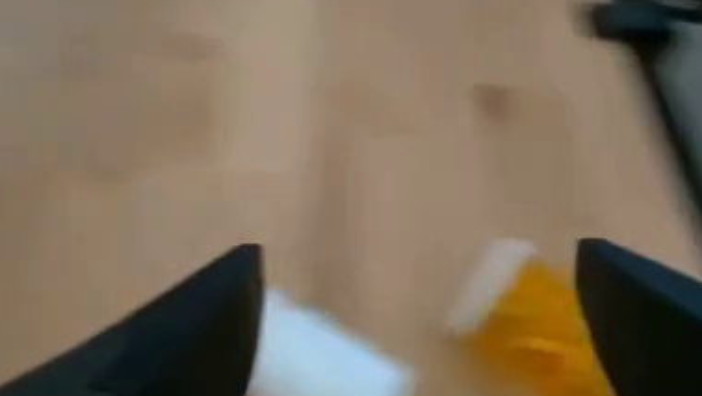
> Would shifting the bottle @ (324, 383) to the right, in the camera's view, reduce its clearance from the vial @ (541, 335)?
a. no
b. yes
b
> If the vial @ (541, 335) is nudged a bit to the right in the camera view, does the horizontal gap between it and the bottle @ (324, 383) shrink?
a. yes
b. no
b
